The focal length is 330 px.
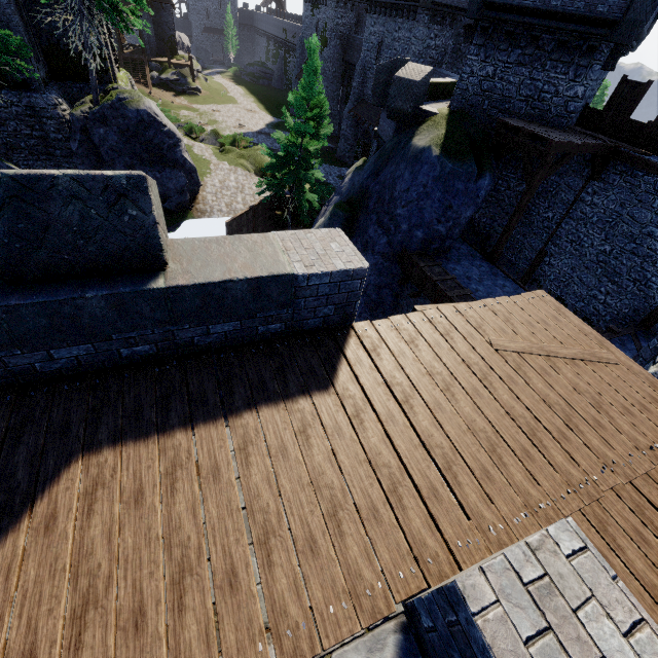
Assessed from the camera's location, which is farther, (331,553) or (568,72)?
(568,72)

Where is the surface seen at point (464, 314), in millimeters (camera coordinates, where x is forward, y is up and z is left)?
(5324, 241, -2188)

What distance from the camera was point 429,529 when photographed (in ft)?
9.68

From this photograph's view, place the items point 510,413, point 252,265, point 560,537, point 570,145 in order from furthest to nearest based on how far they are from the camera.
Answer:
point 570,145 > point 510,413 > point 252,265 > point 560,537

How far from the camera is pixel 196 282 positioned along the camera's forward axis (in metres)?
3.39

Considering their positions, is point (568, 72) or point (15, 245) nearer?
point (15, 245)

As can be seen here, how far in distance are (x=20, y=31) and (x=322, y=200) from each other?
65.0 ft

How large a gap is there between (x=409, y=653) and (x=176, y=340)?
351cm

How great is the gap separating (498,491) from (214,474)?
2775 mm

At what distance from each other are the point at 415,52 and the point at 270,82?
51.9m

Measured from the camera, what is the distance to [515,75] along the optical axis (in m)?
13.4

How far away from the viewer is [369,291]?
16609 millimetres

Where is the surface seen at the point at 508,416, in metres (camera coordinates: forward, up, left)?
(3.97, -1.06, -2.17)

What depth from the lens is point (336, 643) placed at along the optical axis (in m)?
2.34

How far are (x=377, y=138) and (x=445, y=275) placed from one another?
11.5 meters

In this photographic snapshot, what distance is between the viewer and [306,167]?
2186cm

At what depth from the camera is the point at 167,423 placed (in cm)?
332

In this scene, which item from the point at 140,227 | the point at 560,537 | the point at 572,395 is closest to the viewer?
the point at 560,537

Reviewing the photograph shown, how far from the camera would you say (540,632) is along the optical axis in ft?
5.75

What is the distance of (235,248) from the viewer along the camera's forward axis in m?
3.94

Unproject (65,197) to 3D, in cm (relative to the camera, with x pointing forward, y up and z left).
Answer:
(269, 107, 216)

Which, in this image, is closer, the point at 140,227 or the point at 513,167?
the point at 140,227

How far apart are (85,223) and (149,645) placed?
3242mm
